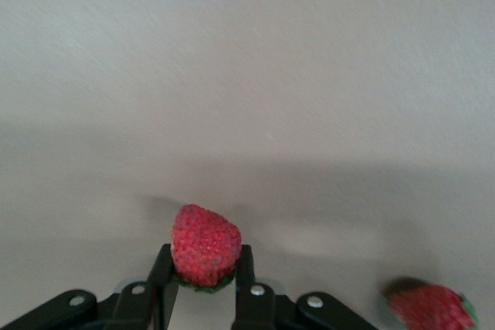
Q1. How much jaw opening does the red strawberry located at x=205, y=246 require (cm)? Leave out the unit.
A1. 2.9

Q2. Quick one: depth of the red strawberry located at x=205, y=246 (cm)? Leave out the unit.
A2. 14.1

